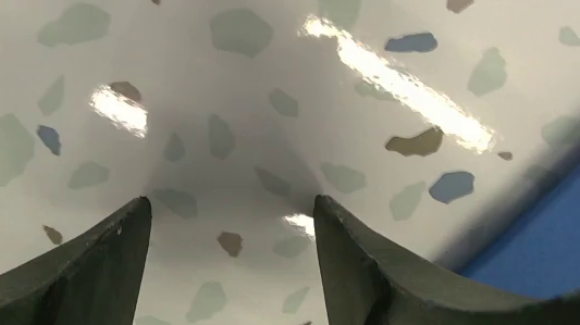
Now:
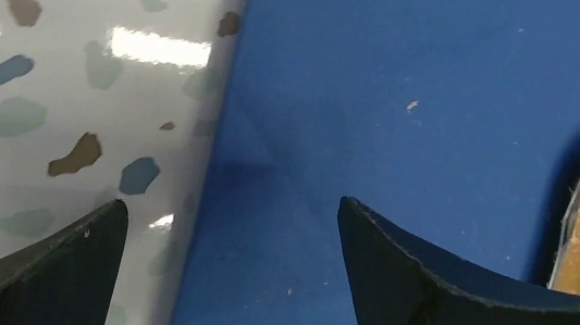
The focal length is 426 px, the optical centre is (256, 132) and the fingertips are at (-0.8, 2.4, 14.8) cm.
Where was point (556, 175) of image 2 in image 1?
out of view
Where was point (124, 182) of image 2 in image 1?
[437, 185]
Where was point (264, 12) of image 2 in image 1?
out of view
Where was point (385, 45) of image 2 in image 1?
out of view
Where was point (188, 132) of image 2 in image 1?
[520, 170]
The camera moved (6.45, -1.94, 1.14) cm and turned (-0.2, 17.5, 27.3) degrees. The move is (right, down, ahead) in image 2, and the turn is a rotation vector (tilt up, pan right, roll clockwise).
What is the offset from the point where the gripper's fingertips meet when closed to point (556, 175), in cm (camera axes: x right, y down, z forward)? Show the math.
Match in image 1: out of view, so can't triangulate
Depth ≈ 24.9 cm
Right of the camera ≈ 17.8 cm
Down from the camera ≈ 2.5 cm
Offset = (right, down, depth) − fingertips = (17.8, 2.5, 24.9) − (-0.8, 2.4, 14.8) = (18.6, 0.1, 10.1) cm
Between the fingers? no
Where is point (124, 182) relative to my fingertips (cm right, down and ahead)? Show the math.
Match in image 1: (437, 185)
Lens distortion: small
Without the rotation = (437, 185) rotated by (0.2, -17.5, -27.3) degrees = (305, 127)
Shift in x = 305 − 124 = 181 px
Pixels from centre = 305 − 256 = 49 px
Depth = (focal length × move right − pixels from centre × move ahead) ÷ shift = (426 × 6.45 − 49 × 1.14) ÷ 181 = (2747.7 − 55.86) ÷ 181 = 2691.84 ÷ 181 = 14.9 cm
Right of the camera = (x − centre x) × depth ÷ focal length = (124 − 256) × 14.9 ÷ 426 = -4.6 cm
Down from the camera = (y − centre y) × depth ÷ focal length = (182 − 132) × 14.9 ÷ 426 = 1.7 cm
Offset = (right, down, depth) − fingertips = (-4.6, 1.7, 14.9) − (-0.8, 2.4, 14.8) = (-3.8, -0.7, 0.1) cm
Between the fingers? maybe
